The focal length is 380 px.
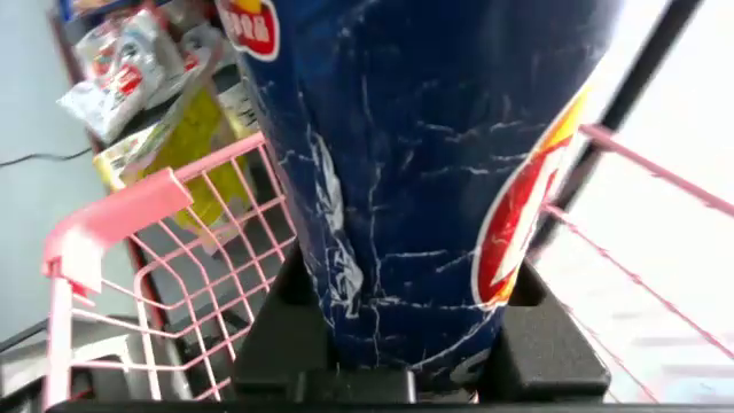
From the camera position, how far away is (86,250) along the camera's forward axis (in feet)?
0.636

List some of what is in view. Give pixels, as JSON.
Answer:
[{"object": "blue can", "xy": [436, 161]}]

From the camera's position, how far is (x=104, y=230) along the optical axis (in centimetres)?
19.9

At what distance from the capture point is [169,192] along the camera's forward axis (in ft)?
0.674
